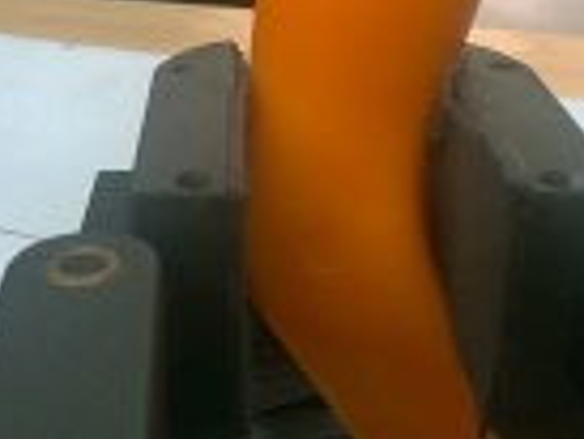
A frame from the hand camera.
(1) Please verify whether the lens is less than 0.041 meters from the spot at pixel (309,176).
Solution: No.
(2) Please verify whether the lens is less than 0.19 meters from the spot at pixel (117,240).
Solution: Yes.
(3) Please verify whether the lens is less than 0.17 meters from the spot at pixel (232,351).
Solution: Yes.
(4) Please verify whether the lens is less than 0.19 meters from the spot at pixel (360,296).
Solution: Yes.
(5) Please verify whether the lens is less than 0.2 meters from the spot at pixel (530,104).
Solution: Yes.
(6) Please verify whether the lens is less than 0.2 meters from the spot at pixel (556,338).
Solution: Yes.
